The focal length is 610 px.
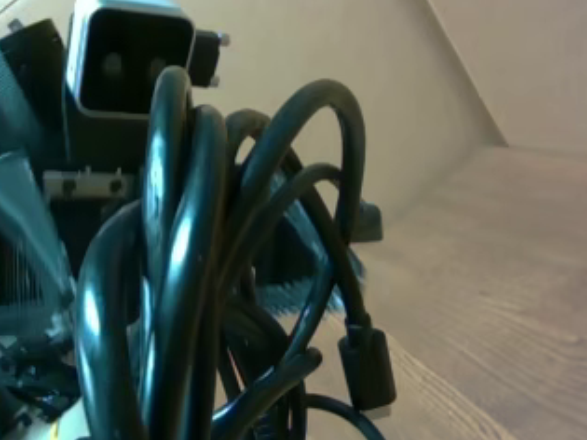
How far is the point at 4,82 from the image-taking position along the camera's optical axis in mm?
273

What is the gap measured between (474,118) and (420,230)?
243 millimetres

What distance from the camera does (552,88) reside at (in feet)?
2.975

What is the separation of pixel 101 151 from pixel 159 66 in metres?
0.042

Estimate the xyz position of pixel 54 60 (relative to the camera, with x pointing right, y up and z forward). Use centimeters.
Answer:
(-11.6, 7.8, 28.3)

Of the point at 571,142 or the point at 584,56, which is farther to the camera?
the point at 571,142

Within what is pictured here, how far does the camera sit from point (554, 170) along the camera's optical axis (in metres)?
0.966

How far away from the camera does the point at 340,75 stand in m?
1.063

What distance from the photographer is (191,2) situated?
965 mm

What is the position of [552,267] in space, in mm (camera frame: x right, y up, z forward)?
(302, -58, 792)

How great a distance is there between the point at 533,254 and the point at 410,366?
212mm

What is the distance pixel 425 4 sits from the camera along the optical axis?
1085mm

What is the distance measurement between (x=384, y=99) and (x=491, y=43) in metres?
0.192

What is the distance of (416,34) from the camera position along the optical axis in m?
1.091

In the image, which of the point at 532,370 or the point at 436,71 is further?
the point at 436,71

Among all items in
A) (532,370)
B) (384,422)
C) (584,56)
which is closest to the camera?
(532,370)

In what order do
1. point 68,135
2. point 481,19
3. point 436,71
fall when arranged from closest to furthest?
point 68,135 < point 481,19 < point 436,71

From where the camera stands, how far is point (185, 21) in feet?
0.750

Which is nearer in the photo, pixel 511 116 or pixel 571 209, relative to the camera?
pixel 571 209

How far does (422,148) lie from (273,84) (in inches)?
11.44

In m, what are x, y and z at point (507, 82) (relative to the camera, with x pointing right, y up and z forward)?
(0.310, 0.202, 0.987)

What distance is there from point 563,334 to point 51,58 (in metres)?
0.607

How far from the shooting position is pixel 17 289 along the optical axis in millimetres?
193
